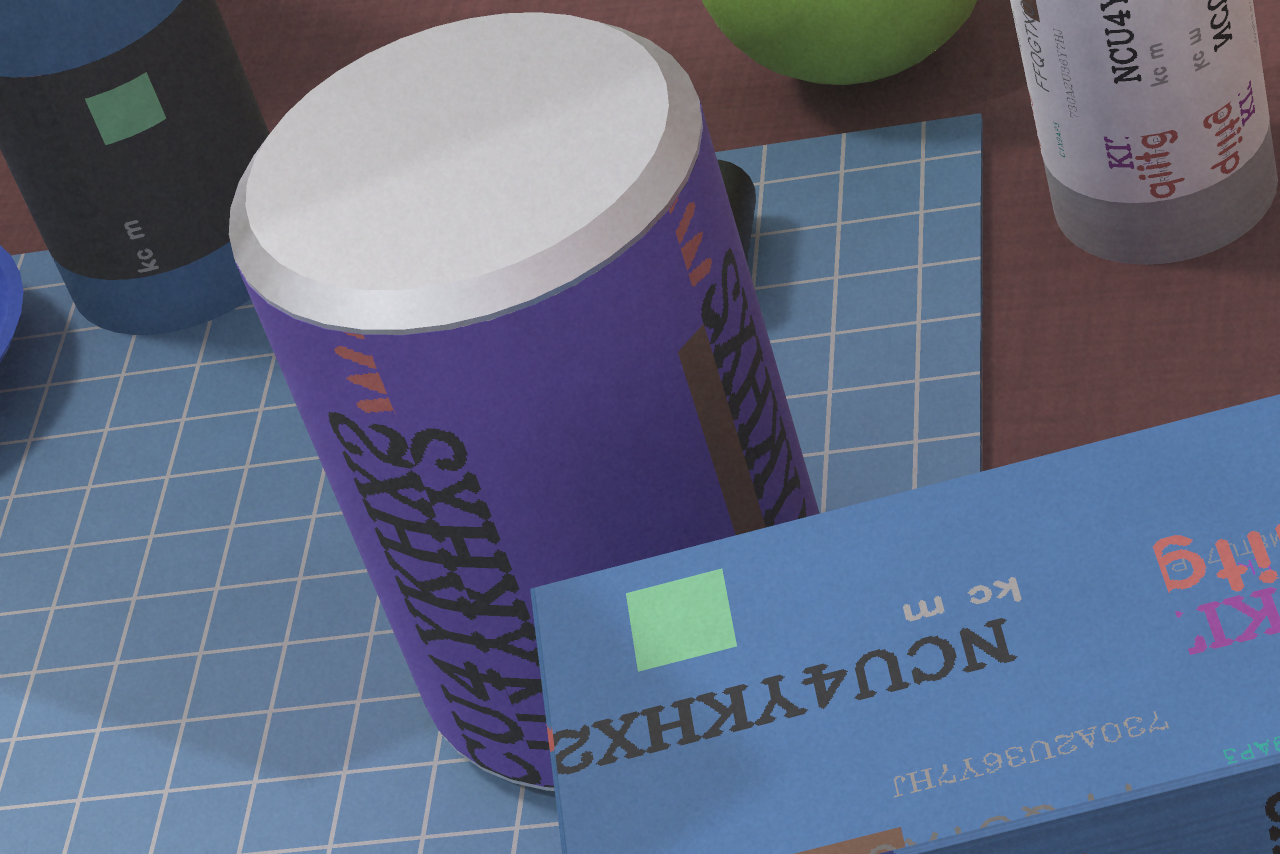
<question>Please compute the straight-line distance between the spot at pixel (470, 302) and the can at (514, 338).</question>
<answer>0.3 inches</answer>
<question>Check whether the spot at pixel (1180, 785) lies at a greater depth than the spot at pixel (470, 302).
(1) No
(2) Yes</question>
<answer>(1)</answer>
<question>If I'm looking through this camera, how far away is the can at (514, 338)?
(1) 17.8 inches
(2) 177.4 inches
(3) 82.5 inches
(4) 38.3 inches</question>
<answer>(1)</answer>
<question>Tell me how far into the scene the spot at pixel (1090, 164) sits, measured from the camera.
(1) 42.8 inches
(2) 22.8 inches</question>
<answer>(2)</answer>
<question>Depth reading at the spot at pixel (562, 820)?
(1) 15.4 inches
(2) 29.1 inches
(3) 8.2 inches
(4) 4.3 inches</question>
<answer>(1)</answer>
